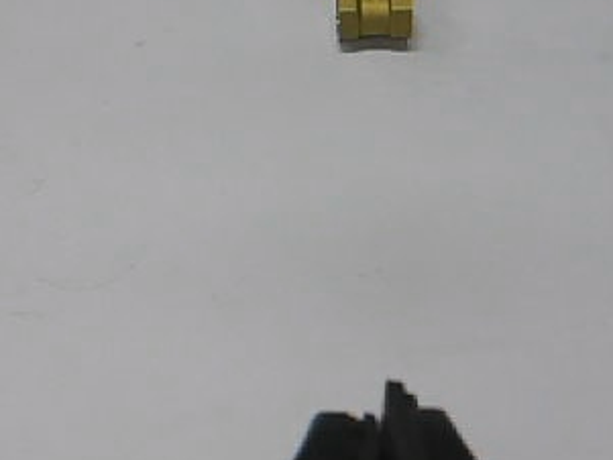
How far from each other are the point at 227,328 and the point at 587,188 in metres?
0.159

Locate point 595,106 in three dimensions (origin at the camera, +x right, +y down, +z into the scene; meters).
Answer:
(0.127, -0.054, 0.434)

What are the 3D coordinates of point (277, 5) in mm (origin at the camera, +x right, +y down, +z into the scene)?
(-13, -107, 479)

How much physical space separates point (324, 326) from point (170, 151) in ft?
0.354

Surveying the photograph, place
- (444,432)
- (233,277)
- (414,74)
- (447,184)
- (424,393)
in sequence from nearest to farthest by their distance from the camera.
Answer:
(444,432) → (424,393) → (233,277) → (447,184) → (414,74)

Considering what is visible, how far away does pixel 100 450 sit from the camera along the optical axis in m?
0.341

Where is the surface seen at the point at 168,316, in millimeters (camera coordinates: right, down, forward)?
(-51, 32, 372)

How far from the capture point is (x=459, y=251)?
1.270ft

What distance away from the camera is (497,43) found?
1.508 ft

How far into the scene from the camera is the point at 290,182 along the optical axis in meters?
0.411

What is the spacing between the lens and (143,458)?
0.338m

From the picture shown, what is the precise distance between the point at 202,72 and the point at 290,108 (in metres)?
0.046

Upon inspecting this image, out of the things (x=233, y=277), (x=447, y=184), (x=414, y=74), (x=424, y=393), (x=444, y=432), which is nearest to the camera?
(x=444, y=432)

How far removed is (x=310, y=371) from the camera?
14.03 inches

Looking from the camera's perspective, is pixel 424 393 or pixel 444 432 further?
pixel 424 393

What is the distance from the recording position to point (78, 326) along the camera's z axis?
370mm

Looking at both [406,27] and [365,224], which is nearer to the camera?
[365,224]

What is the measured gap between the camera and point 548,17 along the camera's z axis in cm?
47.0

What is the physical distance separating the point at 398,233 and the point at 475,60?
0.107 metres

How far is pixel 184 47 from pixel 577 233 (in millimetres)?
196

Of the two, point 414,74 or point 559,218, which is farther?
point 414,74

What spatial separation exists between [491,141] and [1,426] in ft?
0.732

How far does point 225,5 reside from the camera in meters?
0.480
